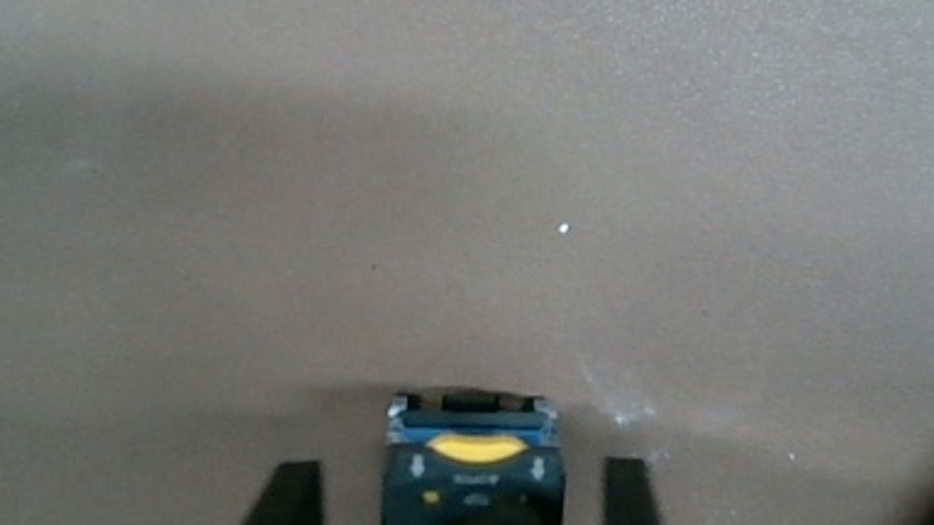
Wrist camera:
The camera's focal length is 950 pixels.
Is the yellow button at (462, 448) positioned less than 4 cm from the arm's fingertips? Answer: Yes
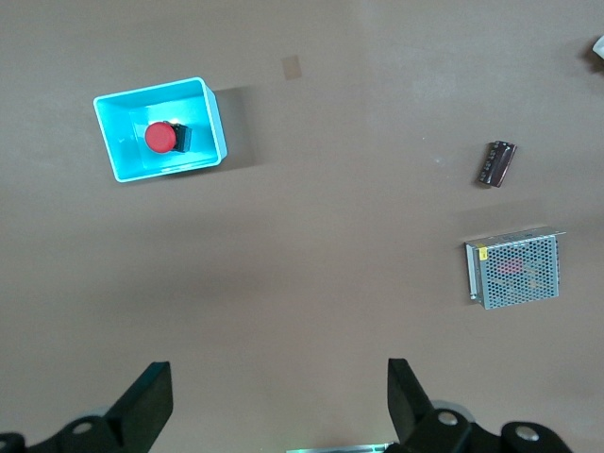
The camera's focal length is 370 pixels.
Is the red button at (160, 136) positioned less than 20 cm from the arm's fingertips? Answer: No
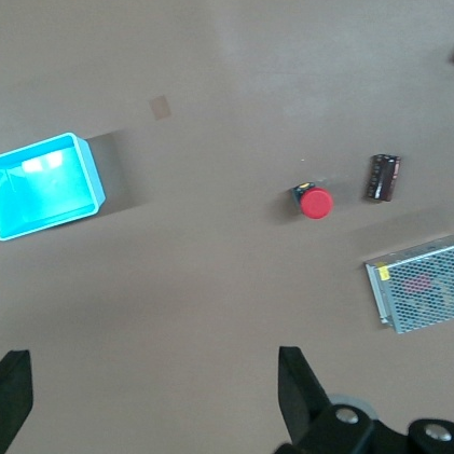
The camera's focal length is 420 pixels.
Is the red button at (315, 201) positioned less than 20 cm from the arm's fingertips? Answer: No
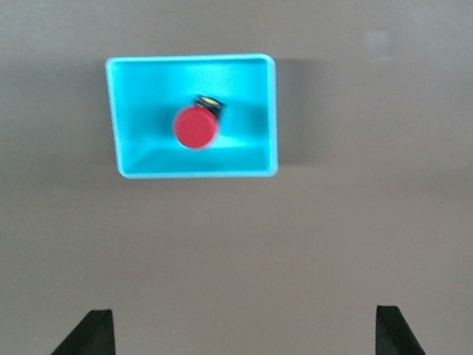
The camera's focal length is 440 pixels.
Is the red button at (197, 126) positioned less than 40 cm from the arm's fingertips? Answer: Yes
